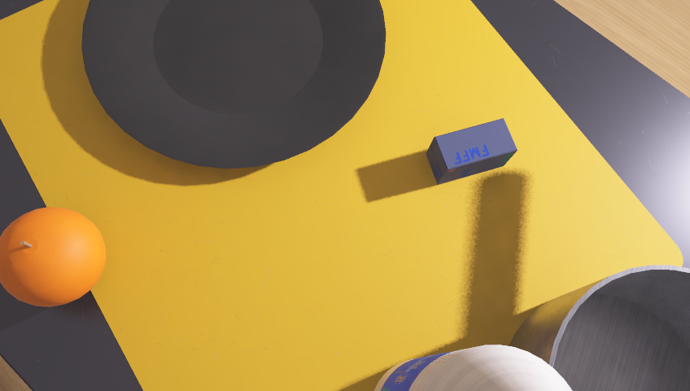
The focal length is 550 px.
[request] Is the spot at [445, 8] farther from the camera than the box seen at [470, 151]?
A. Yes B. No
[reply] A
[request] Compared to the spot at [633, 316], how much farther from the lens is the spot at [173, 1]?
A. 4.4 cm B. 7.0 cm C. 2.8 cm D. 1.8 cm
[reply] B
[request] Hey, which is nearer the camera, the spot at [180, 216] or the spot at [67, 217]?
A. the spot at [67, 217] B. the spot at [180, 216]
[reply] A
